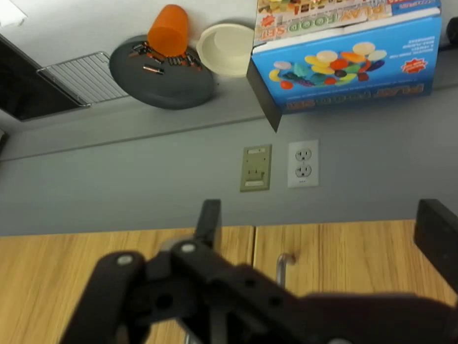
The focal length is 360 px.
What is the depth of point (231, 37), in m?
0.793
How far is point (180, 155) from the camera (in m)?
0.952
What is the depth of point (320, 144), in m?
0.795
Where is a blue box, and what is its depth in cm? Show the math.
Position in the image: (348, 65)
Edges: (249, 79), (439, 34)
Span in the image = √((439 - 249)² + (79 - 34)²) = 195 px
True span ≈ 29.5 cm
Distance from the camera = focal length · true span / span in the image = 360 · 29.5 / 195 = 54.5 cm
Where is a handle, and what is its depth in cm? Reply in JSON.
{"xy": [286, 259], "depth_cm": 30.8}
